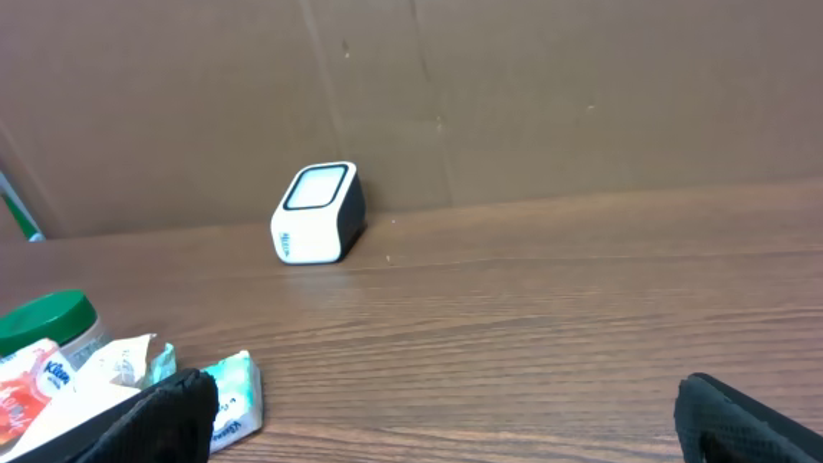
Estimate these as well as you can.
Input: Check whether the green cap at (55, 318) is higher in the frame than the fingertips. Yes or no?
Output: yes
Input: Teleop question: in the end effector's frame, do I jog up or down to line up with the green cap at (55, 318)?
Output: down
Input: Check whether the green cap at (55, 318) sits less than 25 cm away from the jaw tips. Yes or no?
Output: no
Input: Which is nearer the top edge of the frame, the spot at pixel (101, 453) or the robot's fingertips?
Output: the robot's fingertips
